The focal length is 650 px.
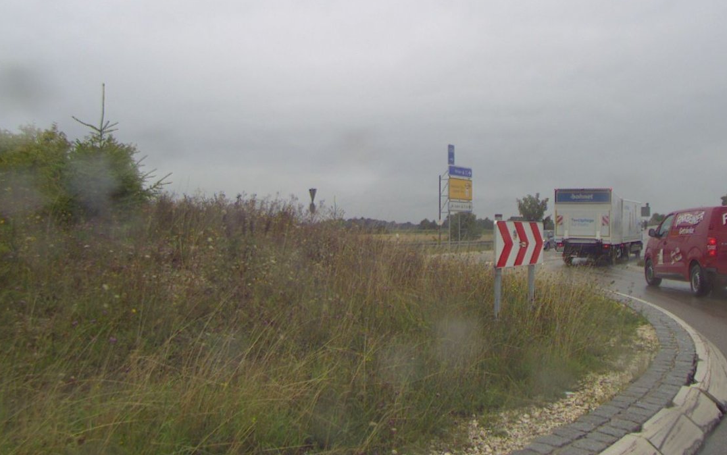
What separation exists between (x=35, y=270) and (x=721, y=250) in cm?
1276

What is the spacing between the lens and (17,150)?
10805 mm

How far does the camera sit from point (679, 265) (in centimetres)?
1496

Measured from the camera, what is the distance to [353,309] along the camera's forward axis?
677 centimetres

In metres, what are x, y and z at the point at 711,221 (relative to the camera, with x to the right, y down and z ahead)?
(7.08, -0.13, 13.53)

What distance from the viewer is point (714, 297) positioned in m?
13.3

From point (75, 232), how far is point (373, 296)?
336 centimetres

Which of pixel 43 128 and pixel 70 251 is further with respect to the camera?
pixel 43 128

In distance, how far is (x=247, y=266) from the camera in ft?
23.4

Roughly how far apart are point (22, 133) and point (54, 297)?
7630 millimetres

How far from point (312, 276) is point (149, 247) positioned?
1.82m

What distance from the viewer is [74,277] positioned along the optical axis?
18.6 ft

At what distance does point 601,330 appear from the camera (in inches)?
300

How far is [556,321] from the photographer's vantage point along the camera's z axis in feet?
22.8

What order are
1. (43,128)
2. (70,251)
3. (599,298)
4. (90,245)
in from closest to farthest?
1. (70,251)
2. (90,245)
3. (599,298)
4. (43,128)

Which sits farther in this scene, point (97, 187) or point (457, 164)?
point (457, 164)

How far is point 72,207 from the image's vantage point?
7.67 meters

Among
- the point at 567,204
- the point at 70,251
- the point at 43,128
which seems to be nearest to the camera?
the point at 70,251

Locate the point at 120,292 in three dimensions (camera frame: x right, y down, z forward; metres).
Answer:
(-2.07, 0.53, 5.45)

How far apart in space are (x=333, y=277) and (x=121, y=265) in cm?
238

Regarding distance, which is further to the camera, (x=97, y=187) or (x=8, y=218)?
(x=97, y=187)

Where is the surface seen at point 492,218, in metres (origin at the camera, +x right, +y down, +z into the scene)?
(1.43, -0.10, 7.25)

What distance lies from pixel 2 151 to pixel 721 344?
1081cm
